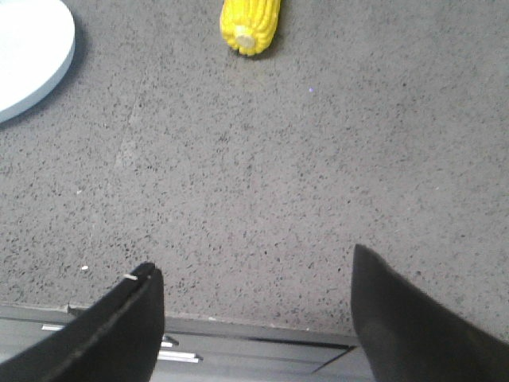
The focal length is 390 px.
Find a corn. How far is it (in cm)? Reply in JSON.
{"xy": [248, 21], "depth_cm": 34.3}
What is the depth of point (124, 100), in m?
0.351
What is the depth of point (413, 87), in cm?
34.9
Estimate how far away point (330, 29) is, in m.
0.390
